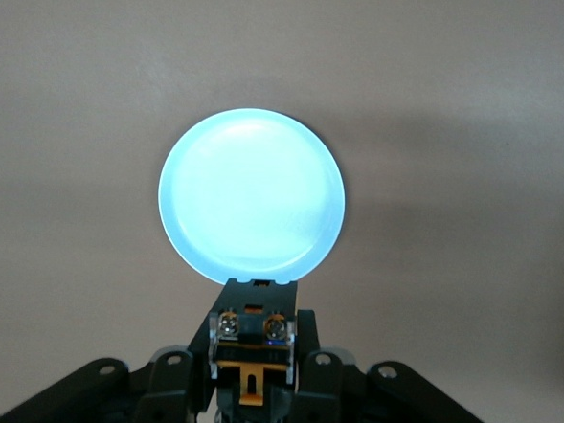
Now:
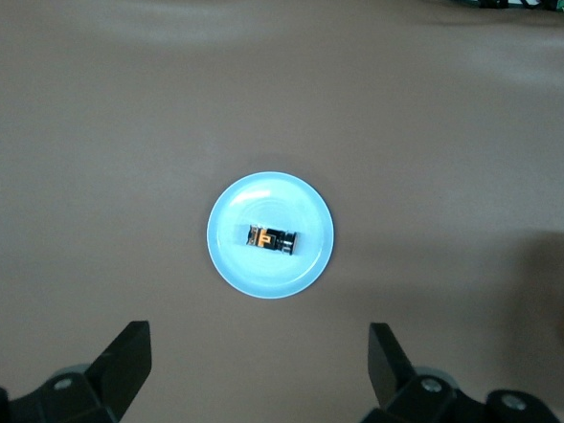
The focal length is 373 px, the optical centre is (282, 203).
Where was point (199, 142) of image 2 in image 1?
[135, 59]
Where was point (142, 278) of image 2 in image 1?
[78, 259]
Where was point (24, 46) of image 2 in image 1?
out of view
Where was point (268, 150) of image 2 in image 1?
[245, 72]
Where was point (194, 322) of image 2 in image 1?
[156, 313]
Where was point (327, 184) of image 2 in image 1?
[335, 125]
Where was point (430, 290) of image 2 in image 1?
[475, 275]
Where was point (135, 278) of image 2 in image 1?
[70, 260]
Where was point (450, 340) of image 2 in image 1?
[493, 335]
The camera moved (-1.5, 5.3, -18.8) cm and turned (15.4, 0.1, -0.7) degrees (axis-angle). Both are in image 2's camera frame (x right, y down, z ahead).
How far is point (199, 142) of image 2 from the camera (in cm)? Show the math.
Match in image 1: (135, 59)
Lens distortion: small
With the camera's turn undone = (135, 59) rotated by (-15.4, -0.1, 0.7) degrees = (145, 164)
Disparity in x = 145 − 199 = -54 px
Pixels from centre = 145 − 282 = -137 px
Depth = (focal length × move right − pixels from centre × move ahead) / disparity = (373 × (-1.5) − (-137) × (-18.8)) / (-54) = (-559.5 − 2575.6) / (-54) = -3135.1 / (-54) = 58.1 cm
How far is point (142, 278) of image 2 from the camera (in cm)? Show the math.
Match in image 1: (78, 259)
Lens distortion: small
With the camera's turn undone = (78, 259) rotated by (-15.4, -0.1, 0.7) degrees = (59, 366)
Disparity in y = 366 − 278 = 88 px
Pixels from centre = 366 − 203 = 163 px
Depth = (focal length × move down − pixels from centre × move ahead) / disparity = (373 × 5.3 − 163 × (-18.8)) / 88 = (1976.9 − (-3064.4)) / 88 = 5041.3 / 88 = 57.3 cm
